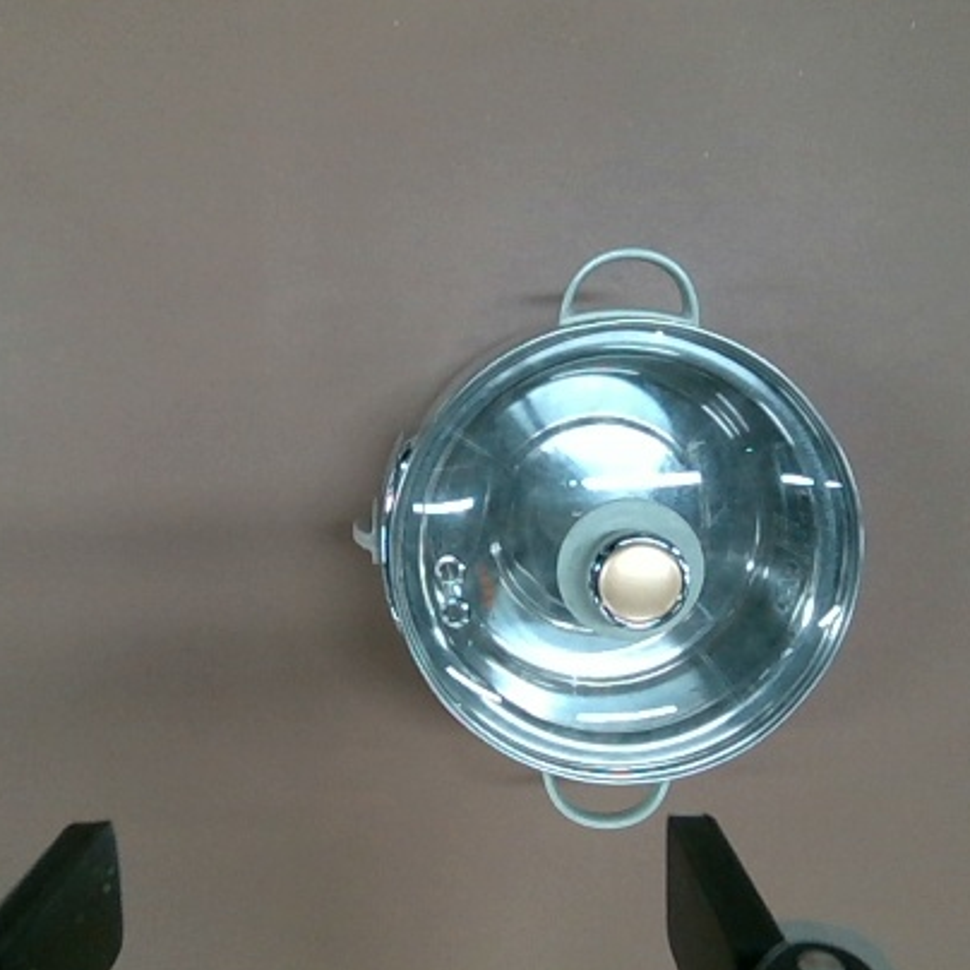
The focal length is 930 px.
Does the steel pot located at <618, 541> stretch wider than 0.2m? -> Yes.
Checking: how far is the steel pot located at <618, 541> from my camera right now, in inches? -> 16.6in.
